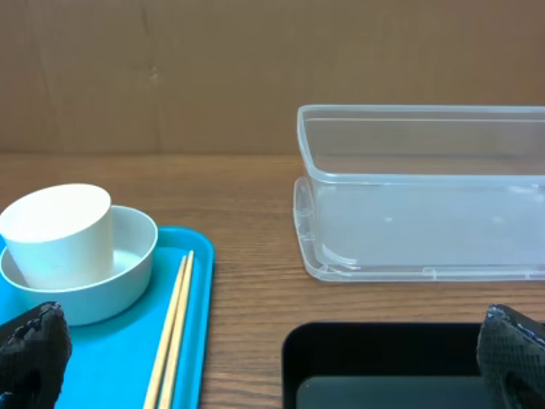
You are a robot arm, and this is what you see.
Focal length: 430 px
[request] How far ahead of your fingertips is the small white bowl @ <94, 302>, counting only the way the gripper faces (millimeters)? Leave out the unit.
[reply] 178
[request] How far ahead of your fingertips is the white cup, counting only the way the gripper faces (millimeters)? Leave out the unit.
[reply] 195
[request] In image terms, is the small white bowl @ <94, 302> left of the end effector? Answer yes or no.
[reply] yes
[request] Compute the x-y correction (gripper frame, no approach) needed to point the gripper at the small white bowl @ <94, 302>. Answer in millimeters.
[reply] left 134, down 154
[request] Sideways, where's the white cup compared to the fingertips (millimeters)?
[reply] left 161
